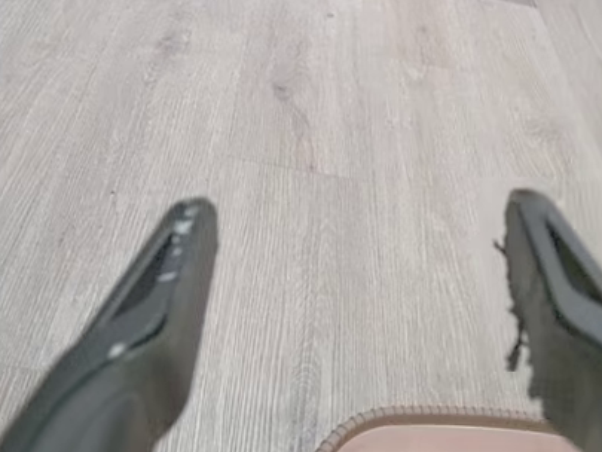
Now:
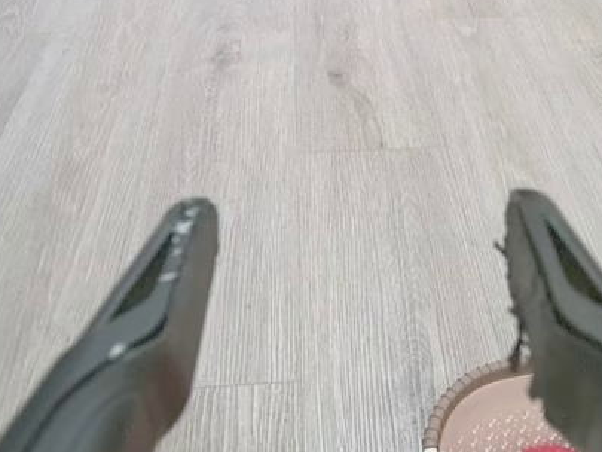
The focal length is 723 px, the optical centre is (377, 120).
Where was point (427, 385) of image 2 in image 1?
[311, 416]
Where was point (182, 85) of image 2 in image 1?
[121, 62]
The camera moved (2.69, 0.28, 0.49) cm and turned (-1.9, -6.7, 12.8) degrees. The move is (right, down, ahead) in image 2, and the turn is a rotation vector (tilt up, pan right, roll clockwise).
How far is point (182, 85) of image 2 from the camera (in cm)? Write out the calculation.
Match in image 1: (121, 62)
Lens distortion: small
With the camera's turn undone = (121, 62) rotated by (1.9, 6.7, -12.8) degrees = (203, 88)
Disparity in x = 203 − 182 = 21 px
Pixels from centre = 203 − 377 = -174 px
Depth = (focal length × move right − pixels from centre × move ahead) ÷ disparity = (723 × 2.69 − (-174) × 0.49) ÷ 21 = (1944.87 − (-85.26)) ÷ 21 = 2030.13 ÷ 21 = 96.7 cm
